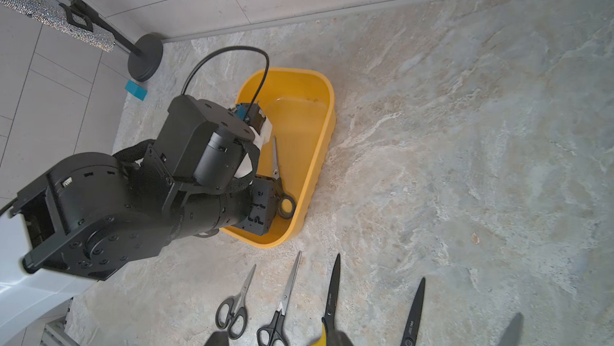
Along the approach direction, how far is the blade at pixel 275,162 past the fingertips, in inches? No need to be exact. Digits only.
14
